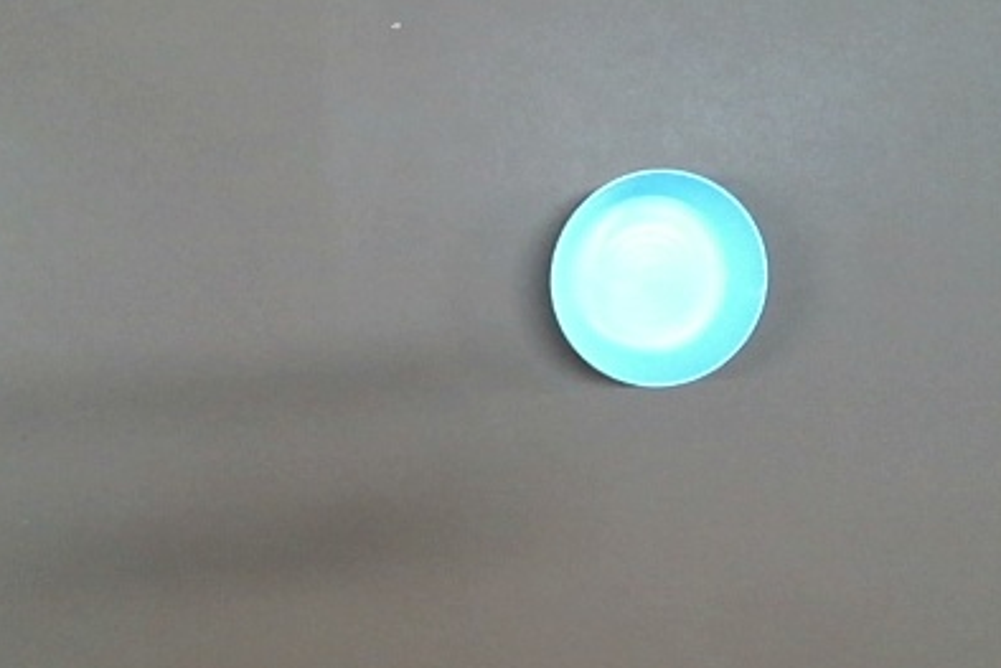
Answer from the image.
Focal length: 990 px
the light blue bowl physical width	12.2 cm.
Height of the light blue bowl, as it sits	2.1 cm.
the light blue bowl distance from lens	57.5 cm.
